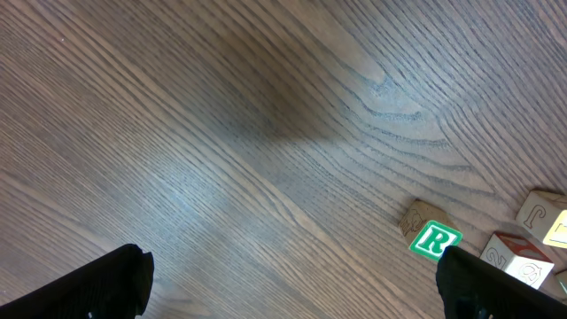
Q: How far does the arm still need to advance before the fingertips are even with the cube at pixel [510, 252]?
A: 9.7cm
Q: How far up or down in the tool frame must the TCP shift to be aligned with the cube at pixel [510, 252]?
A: Down by 9.1cm
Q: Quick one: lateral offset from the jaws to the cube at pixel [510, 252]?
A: Right by 17.7cm
